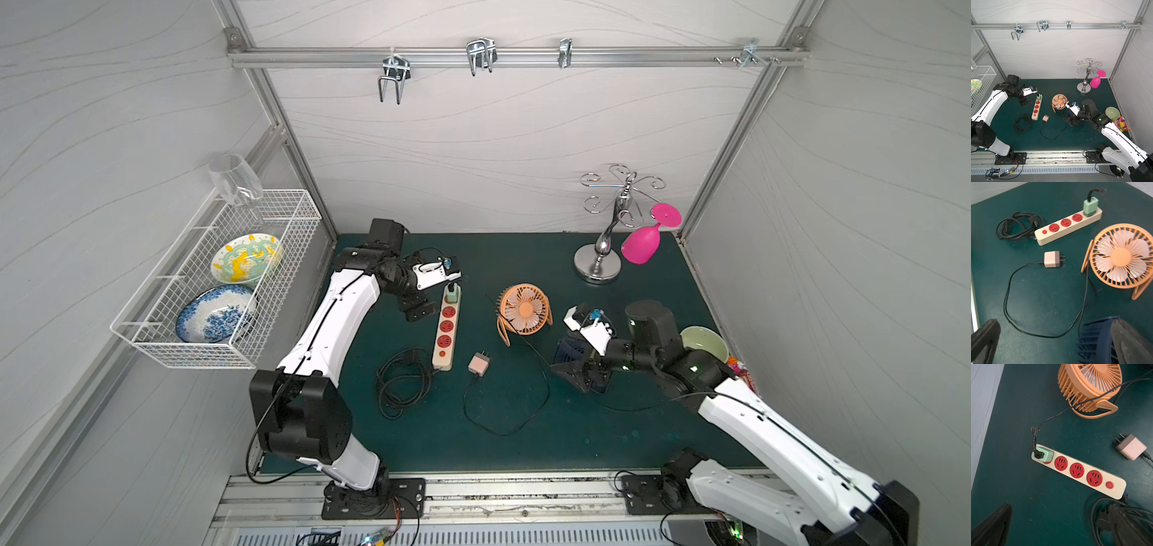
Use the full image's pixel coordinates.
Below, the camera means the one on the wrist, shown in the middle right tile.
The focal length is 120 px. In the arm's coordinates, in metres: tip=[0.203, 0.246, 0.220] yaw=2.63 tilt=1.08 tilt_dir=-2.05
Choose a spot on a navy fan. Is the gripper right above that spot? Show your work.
Navy fan: pixel (1094, 339)
Spot straight below the gripper: (1058, 341)
Gap right in the picture ~ 0.058 m
Gap up in the picture ~ -0.001 m
Picture right, in the arm's axes = (cos(yaw), sin(yaw)) = (cos(2.63), sin(2.63)) = (-0.872, 0.490)
Picture up, in the arm's axes = (-sin(yaw), cos(yaw)) = (-0.490, -0.872)
Move = gap right * picture right + gap up * picture up = 0.058 * (-0.872, 0.490) + (-0.001) * (-0.490, -0.872) = (-0.050, 0.029) m
New position = tip + move = (0.203, 0.246) + (-0.050, 0.029) = (0.153, 0.275) m
Distance to move = sqrt((-0.050)**2 + 0.029**2) = 0.058 m
Lined up (within 0.02 m)? 0.058 >= 0.02, so no
